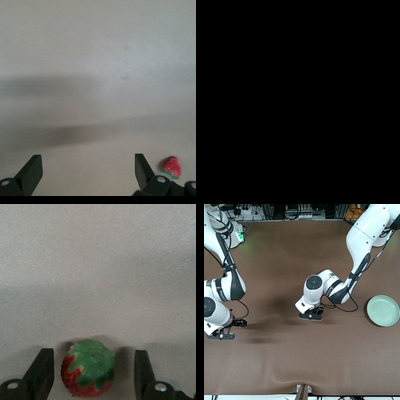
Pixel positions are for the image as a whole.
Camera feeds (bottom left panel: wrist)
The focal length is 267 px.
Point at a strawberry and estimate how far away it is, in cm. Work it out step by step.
Position in the image: (88, 368)
Endpoints: (86, 396), (89, 339)
Size in pixels = sqrt((89 - 86)^2 + (396 - 339)^2) = 57 px
Real size ≈ 3.0 cm
Depth = focal length * real size / size in pixels = 267 * 3.0 / 57 = 14.1 cm
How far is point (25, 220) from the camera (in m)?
0.162
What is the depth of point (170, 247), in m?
0.162
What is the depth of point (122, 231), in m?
0.162
